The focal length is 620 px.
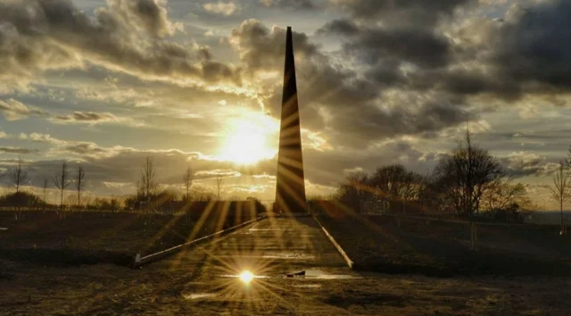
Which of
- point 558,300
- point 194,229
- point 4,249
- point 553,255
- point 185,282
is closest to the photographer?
point 558,300

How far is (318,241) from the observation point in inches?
1133

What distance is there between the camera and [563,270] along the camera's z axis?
1695 cm

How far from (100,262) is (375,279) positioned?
25.4 ft

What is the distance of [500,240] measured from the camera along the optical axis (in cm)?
3444

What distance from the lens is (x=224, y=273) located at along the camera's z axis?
639 inches

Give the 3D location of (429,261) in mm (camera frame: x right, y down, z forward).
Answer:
(4351, 3138, 18766)

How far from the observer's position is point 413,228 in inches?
1853

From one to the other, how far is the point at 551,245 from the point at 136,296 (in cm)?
2407

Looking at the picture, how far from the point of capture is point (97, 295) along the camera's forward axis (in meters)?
11.9

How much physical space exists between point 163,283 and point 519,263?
10256mm

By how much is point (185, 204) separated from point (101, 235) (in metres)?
41.9

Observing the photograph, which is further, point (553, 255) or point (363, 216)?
point (363, 216)

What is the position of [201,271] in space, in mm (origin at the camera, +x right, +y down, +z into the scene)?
(-2245, 3029, 16547)

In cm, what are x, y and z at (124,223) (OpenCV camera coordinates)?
(-1164, 474, 4491)

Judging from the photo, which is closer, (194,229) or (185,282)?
(185,282)

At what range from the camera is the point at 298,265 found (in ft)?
60.7

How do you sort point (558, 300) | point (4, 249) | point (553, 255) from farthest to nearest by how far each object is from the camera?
1. point (553, 255)
2. point (4, 249)
3. point (558, 300)

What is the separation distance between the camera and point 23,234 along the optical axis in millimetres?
31094

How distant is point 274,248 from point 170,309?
14.2 metres

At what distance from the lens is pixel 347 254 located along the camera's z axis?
2088 cm

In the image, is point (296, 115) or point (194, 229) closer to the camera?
point (194, 229)

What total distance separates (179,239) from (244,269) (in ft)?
41.0
